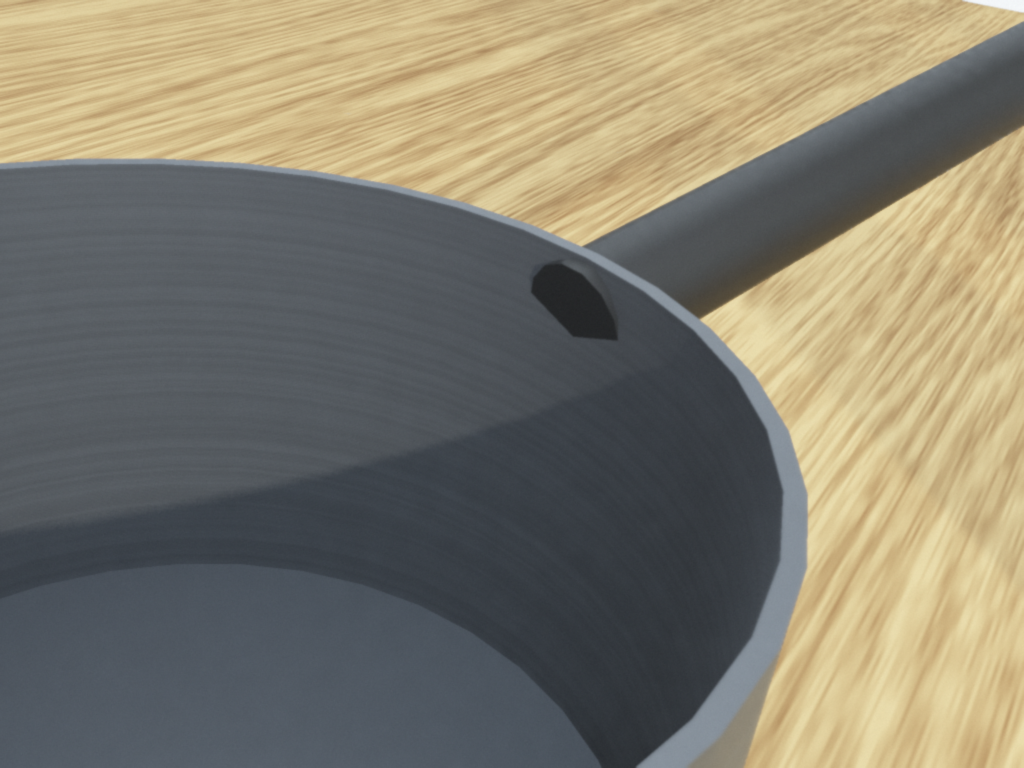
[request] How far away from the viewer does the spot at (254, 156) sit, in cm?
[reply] 50.2cm
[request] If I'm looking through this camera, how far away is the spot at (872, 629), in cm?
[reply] 27.2cm
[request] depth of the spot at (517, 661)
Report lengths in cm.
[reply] 24.4cm
